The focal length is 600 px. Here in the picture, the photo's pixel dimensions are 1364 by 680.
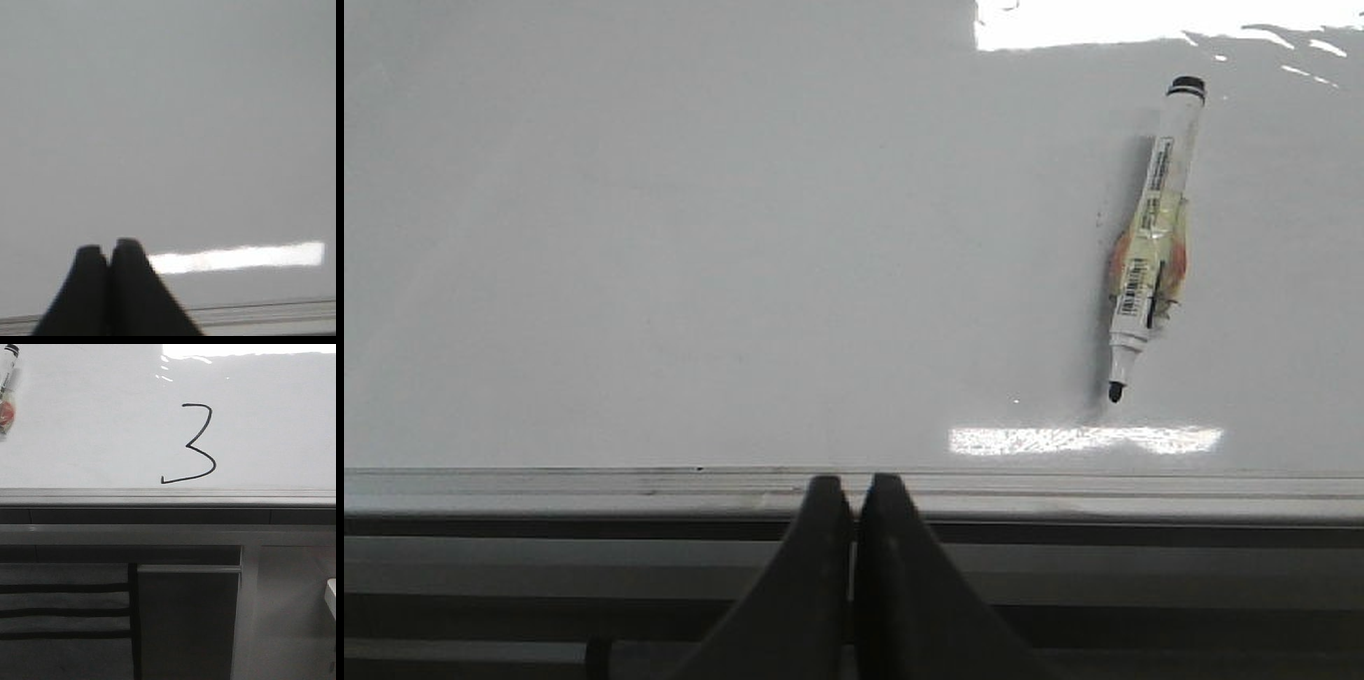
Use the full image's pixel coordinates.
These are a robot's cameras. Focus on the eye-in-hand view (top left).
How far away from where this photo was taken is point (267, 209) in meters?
0.324

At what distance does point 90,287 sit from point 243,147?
243 millimetres

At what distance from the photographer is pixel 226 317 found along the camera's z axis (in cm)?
31.5

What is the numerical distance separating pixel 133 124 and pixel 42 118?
53mm

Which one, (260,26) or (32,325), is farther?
(260,26)

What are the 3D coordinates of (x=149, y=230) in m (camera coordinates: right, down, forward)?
(-0.010, 0.033, 0.323)

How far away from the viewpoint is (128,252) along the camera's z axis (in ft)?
0.359

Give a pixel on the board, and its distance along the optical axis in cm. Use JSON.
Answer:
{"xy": [204, 88], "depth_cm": 33.7}

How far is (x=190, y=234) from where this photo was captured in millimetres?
323

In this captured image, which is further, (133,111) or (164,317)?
(133,111)

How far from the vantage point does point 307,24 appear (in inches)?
13.47

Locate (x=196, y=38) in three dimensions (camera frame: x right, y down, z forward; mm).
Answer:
(16, -74, 342)

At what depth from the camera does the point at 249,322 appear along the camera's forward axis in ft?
1.030

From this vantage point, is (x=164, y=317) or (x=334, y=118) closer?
(x=164, y=317)

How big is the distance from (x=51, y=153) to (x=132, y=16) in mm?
93

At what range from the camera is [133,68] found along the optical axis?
0.340m

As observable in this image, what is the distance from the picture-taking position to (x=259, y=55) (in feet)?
1.114

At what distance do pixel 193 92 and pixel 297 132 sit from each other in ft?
0.197
